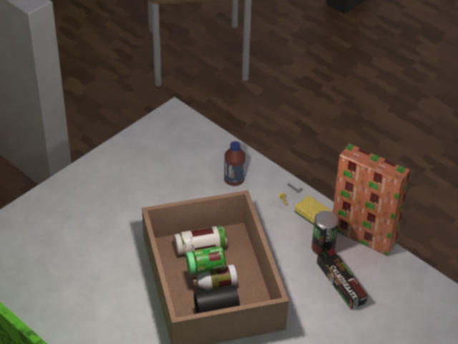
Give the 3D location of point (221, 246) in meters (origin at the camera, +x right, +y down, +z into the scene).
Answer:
(-0.021, 0.203, 2.940)

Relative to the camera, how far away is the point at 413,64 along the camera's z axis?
477.2cm

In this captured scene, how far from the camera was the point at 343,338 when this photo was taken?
108.90 inches

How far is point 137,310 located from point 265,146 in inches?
65.76

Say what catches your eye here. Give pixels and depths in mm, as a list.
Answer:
- bottle (234, 165): 3091 mm

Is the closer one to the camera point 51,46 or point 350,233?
point 350,233

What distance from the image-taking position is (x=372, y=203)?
2.87 metres

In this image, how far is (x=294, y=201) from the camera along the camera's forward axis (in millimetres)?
3111

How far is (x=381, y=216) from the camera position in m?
2.88

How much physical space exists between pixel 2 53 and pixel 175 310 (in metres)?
1.44

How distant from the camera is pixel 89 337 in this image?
2.75 meters

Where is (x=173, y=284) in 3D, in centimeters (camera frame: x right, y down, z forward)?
(-14.9, 30.3, 287.8)

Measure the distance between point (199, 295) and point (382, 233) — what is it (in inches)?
21.52

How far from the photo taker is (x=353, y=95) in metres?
4.61

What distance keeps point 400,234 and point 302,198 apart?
1030 millimetres

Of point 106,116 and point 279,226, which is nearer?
point 279,226

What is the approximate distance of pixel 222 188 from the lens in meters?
3.14

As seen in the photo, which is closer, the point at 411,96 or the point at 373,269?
the point at 373,269
